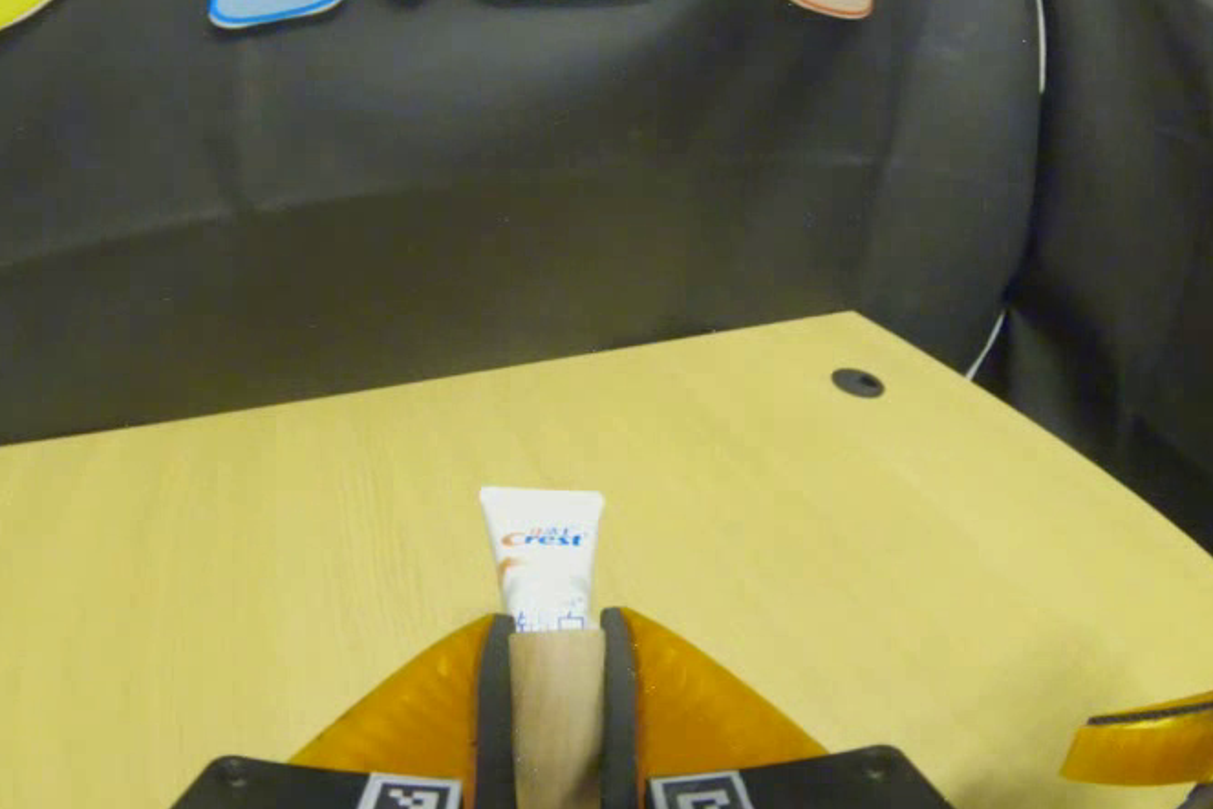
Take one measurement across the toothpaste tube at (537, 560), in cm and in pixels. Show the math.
Physical size ≈ 2.8 cm
Edge pixels: (495, 559), (594, 563)
Size in the image = √((594 - 495)² + (563 - 559)²) = 99 px
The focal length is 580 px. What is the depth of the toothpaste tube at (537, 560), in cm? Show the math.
Depth = focal length × physical size / size in the image = 580 × 2.8 / 99 = 16.4 cm
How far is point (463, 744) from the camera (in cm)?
8.5
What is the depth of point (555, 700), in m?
0.11
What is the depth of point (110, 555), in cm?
34.1
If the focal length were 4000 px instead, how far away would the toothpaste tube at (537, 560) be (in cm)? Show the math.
Depth = focal length × physical size / size in the image = 4000 × 2.8 / 99 = 113.1 cm
